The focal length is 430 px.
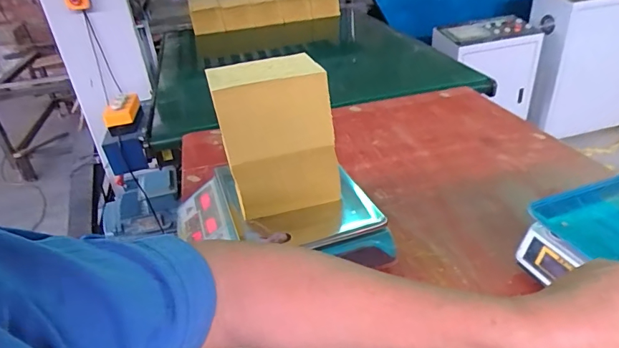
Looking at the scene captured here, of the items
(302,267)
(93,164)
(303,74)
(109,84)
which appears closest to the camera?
(302,267)

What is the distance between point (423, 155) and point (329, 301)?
758mm

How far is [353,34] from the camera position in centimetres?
280.3

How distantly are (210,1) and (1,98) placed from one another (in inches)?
48.87

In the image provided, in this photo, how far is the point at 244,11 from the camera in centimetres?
215.1

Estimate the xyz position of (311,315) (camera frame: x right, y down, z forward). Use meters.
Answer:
(0.001, 0.106, 0.324)

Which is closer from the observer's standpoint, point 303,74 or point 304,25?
point 303,74

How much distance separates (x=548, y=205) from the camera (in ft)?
2.206

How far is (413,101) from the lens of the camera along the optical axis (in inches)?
52.26

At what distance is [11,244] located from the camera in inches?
9.30

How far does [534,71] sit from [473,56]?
1.341 ft

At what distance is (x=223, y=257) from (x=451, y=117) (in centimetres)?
101.5

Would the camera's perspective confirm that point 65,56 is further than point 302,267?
Yes

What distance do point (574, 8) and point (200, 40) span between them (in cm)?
195.4

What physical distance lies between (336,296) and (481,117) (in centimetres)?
100.1

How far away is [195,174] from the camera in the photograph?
1052 mm

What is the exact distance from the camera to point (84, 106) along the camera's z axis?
1.747m

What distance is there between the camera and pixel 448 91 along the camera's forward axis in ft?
4.494

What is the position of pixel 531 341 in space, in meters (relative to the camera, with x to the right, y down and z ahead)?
(0.142, 0.107, 0.276)

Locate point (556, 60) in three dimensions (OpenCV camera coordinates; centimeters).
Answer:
(137.1, -63.1, 240.7)

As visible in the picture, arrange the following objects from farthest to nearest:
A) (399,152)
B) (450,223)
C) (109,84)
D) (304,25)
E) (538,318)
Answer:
(304,25) > (109,84) > (399,152) > (450,223) > (538,318)

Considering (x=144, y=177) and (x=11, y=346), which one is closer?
(x=11, y=346)

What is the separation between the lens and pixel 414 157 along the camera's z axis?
3.334ft
